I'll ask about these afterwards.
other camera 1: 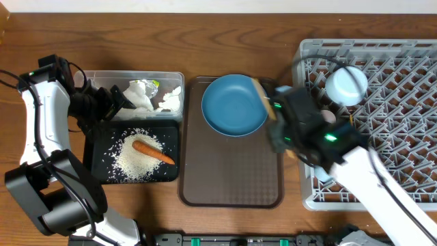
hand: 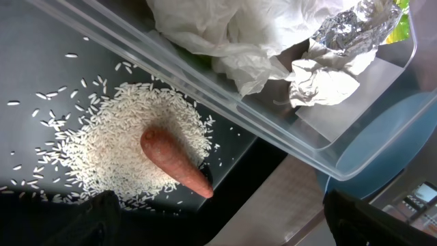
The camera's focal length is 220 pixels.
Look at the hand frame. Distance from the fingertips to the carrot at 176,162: 10.5 cm.
